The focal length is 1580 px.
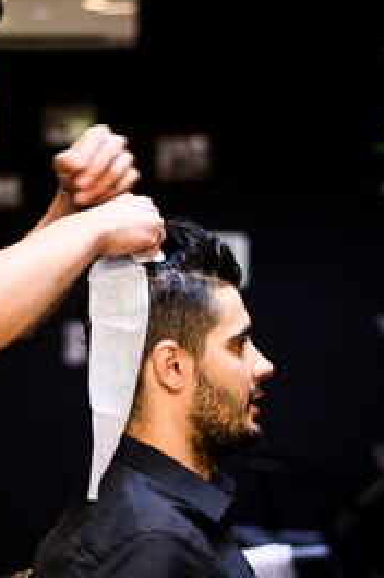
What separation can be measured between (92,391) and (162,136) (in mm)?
5114

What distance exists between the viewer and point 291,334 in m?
6.88

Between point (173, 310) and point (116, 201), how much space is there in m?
0.23

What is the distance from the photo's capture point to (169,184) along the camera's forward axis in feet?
22.8

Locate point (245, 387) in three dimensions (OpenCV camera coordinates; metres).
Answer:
(0.07, 0.12, 1.98)

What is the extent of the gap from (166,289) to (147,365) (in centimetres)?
10

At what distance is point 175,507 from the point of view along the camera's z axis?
1.91 meters

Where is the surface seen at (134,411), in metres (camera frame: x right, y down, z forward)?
(-0.07, 0.16, 2.00)

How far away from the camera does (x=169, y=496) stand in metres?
1.93

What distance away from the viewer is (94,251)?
171 cm

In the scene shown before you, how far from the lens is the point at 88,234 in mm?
1698

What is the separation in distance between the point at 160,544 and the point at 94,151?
0.46 m

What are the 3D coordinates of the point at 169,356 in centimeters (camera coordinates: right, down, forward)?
(-3, 8, 195)

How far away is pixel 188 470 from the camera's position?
1.97m

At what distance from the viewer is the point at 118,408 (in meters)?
1.88

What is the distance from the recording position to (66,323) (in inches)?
271
